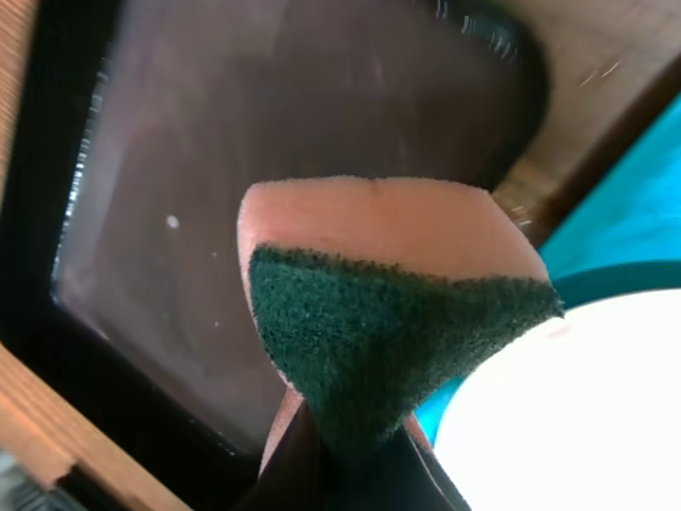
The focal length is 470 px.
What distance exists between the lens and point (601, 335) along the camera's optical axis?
0.178 m

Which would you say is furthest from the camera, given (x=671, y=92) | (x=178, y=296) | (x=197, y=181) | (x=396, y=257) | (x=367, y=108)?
(x=178, y=296)

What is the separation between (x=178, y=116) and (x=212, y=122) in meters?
0.019

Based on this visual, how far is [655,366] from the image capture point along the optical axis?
173 millimetres

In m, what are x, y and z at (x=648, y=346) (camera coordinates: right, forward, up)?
(0.116, 0.172, -0.034)

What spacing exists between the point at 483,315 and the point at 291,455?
36 millimetres

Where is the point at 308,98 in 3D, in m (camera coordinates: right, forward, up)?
(-0.013, 0.194, 0.065)

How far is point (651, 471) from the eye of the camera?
0.186 meters

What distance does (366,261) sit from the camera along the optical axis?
0.073 metres

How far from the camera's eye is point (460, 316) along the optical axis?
72 mm

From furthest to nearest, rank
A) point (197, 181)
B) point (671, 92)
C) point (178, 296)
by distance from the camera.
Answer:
point (178, 296), point (197, 181), point (671, 92)

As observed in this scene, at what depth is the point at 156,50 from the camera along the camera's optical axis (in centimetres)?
21.4

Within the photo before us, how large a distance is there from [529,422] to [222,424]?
172 mm

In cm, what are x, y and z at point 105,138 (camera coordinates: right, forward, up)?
(-12.2, 24.1, 6.1)

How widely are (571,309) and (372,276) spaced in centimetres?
13.9

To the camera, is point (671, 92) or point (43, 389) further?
point (43, 389)

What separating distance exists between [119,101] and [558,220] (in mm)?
209

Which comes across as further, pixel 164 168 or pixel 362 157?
pixel 164 168

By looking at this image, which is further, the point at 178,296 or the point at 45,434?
the point at 45,434

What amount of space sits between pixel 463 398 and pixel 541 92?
13.0 centimetres

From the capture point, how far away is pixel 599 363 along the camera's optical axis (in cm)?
18.1

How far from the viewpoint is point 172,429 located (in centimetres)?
27.6

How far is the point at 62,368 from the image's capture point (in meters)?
0.272
